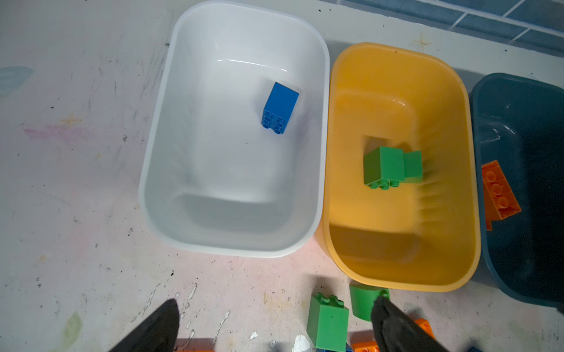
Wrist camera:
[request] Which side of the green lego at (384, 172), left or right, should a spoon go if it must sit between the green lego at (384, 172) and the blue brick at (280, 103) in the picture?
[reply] Left
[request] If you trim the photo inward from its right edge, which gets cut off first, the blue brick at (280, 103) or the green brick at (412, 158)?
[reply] The green brick
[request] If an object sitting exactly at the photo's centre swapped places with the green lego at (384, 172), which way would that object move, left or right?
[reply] Right
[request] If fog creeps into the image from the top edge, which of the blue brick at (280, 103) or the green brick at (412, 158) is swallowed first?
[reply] The blue brick
